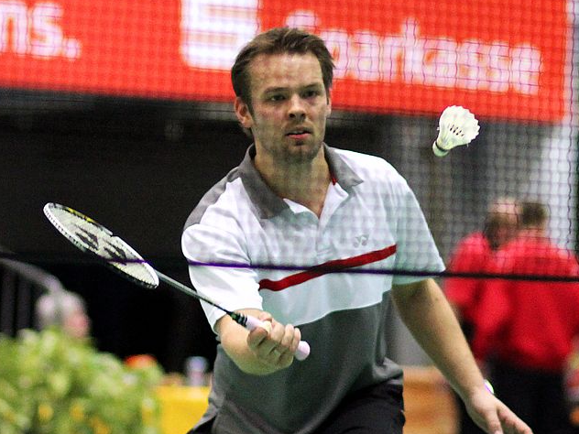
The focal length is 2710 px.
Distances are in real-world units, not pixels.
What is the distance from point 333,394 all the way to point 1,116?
2.23m

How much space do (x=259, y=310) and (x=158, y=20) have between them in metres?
4.74

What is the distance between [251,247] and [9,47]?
3.70 m

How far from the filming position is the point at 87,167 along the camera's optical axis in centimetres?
813

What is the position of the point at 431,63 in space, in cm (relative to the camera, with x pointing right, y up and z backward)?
(52, 56, -983)

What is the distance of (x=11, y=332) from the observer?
17.0 m

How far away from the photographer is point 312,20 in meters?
10.2

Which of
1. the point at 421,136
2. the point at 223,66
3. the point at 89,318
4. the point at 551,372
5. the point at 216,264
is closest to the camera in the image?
the point at 216,264

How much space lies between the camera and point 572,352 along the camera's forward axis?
53.2ft

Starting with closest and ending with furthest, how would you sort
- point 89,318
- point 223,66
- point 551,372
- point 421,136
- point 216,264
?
1. point 216,264
2. point 421,136
3. point 223,66
4. point 551,372
5. point 89,318

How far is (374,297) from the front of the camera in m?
7.22

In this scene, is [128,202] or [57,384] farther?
[57,384]

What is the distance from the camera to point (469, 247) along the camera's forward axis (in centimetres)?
1222

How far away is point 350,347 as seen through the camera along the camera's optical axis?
23.4 feet

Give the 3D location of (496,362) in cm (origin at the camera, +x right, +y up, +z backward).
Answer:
(117, -82, -1526)

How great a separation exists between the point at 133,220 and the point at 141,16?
3.09m

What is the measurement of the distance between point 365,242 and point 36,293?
414 inches

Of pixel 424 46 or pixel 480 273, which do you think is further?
pixel 424 46

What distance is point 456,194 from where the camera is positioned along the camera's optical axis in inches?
397

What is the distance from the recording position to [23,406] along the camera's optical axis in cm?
1250

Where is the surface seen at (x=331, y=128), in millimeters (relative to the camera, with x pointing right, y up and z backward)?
(139, 294, -8992)

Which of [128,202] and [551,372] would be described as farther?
[551,372]

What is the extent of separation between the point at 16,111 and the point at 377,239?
215 cm
